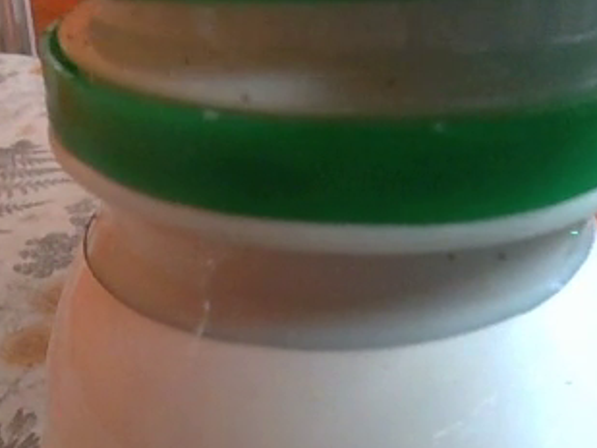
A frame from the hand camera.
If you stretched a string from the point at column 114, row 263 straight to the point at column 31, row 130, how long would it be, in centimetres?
53.8 centimetres
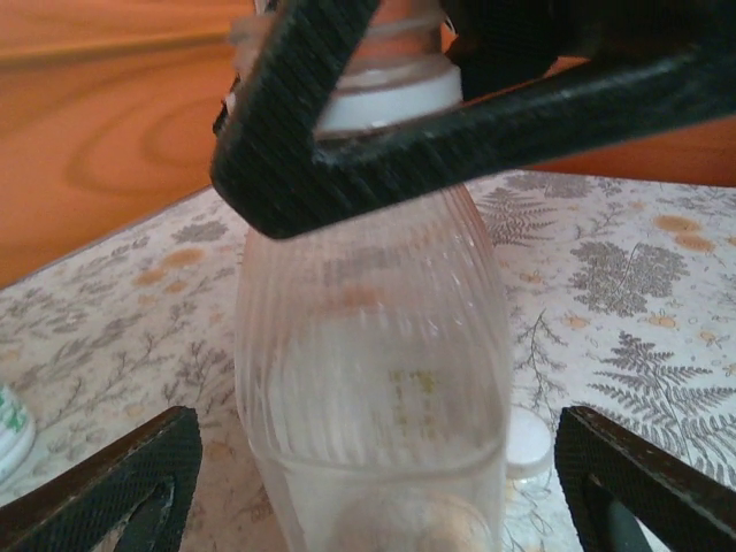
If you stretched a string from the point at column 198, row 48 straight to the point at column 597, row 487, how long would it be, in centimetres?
69.3 centimetres
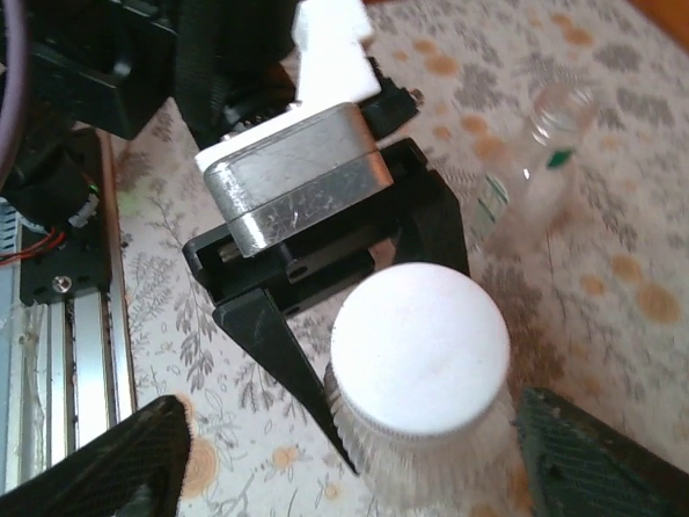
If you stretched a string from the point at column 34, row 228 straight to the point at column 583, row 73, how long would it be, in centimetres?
62.4 centimetres
